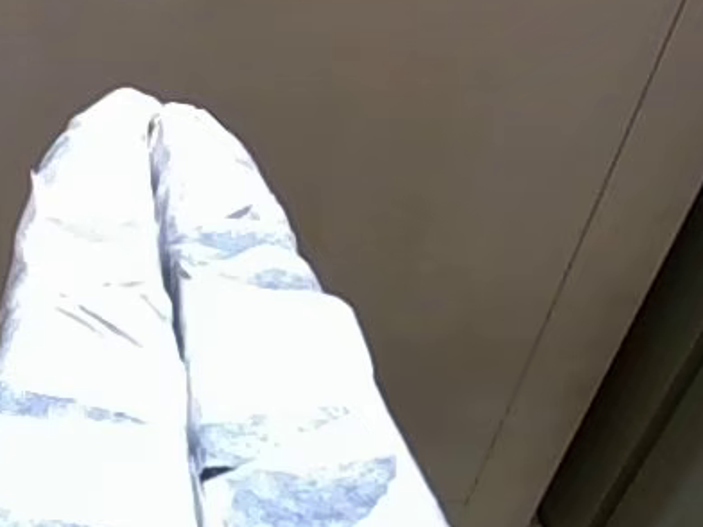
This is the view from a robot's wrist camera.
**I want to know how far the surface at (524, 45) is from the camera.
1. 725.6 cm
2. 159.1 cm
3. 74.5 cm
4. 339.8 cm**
3

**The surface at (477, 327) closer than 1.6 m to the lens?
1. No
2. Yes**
2

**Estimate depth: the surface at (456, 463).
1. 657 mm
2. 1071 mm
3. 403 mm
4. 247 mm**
2

